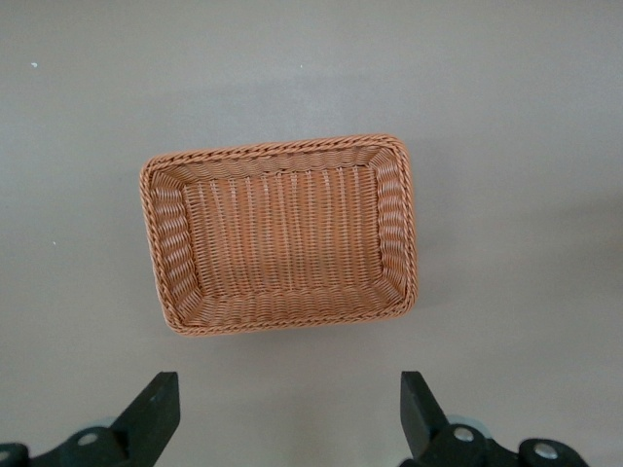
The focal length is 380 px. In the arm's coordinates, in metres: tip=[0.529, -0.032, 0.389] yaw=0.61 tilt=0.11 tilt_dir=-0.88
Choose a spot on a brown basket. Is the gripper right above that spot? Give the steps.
Brown basket: pixel (274, 235)
Spot straight below the gripper: (304, 228)
Error right in the image ≈ -0.044 m
Error up in the image ≈ -0.009 m
Image right, in the arm's axes = (cos(yaw), sin(yaw)) = (cos(0.61), sin(0.61)) = (0.820, 0.573)
Image up, in the arm's axes = (-sin(yaw), cos(yaw)) = (-0.573, 0.820)
Move = error right · image right + error up · image up = -0.044 · (0.820, 0.573) + (-0.009) · (-0.573, 0.820) = (-0.031, -0.033) m
New position = tip + move = (0.529, -0.032) + (-0.031, -0.033) = (0.498, -0.065) m
Length of the move = √((-0.031)² + (-0.033)²) = 0.045 m
Lined up (within 0.02 m)? 0.045 ≥ 0.02, so no
